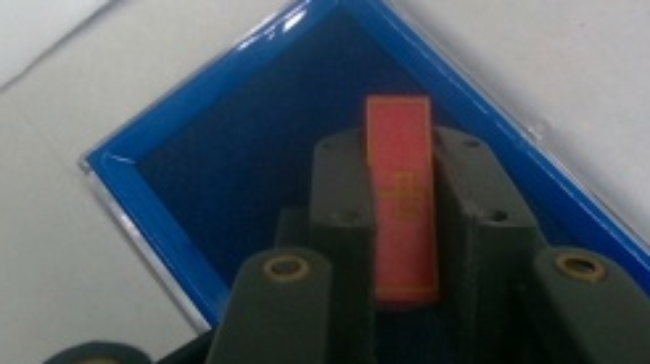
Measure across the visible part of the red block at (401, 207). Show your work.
Real size ≈ 3.5 cm
Edges: (397, 98), (405, 306)
Size in pixels = sqrt((405 - 397)^2 + (306 - 98)^2) = 208 px
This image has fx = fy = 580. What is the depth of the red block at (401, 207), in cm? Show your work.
Distance from the camera = focal length * real size / size in pixels = 580 * 3.5 / 208 = 9.8 cm
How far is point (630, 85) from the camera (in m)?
0.158
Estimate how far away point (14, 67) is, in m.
0.164
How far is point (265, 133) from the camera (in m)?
0.139
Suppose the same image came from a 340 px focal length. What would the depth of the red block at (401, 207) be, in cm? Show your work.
Distance from the camera = focal length * real size / size in pixels = 340 * 3.5 / 208 = 5.7 cm
